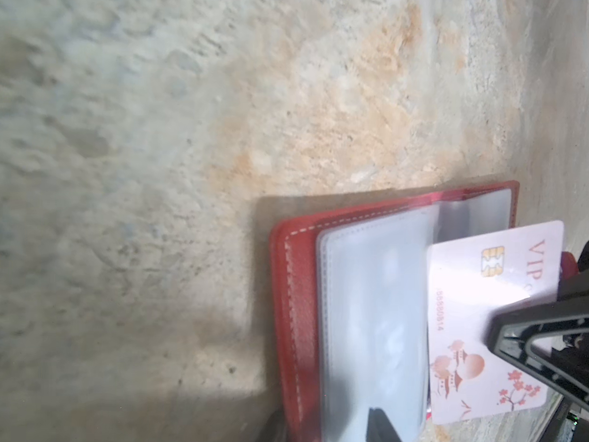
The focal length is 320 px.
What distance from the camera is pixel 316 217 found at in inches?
3.44

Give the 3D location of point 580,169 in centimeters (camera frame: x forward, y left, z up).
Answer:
(26.1, -25.8, 4.3)

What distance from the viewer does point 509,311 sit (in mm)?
125

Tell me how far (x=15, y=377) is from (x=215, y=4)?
74mm

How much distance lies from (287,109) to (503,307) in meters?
0.118

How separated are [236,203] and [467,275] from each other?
0.099 metres

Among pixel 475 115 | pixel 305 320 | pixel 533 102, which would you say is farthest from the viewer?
pixel 533 102

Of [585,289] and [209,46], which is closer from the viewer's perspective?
[209,46]

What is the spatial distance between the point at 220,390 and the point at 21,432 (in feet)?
0.118

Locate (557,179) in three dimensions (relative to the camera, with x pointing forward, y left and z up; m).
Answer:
(0.223, -0.201, 0.029)

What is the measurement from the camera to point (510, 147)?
0.541 feet

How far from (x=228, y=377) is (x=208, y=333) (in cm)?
1.3

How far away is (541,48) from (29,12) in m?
0.225

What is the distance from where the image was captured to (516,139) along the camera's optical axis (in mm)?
169

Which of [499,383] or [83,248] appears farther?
[499,383]

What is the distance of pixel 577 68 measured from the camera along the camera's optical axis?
0.711ft

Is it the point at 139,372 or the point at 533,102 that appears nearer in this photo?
the point at 139,372

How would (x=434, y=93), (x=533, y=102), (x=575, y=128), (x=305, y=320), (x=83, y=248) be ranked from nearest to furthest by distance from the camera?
(x=83, y=248) < (x=305, y=320) < (x=434, y=93) < (x=533, y=102) < (x=575, y=128)

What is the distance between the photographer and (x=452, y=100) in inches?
4.93

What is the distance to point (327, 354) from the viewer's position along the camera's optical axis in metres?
0.093

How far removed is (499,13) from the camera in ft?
0.457

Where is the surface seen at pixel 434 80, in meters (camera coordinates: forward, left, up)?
(0.117, -0.053, 0.049)

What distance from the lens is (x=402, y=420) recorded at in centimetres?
12.5
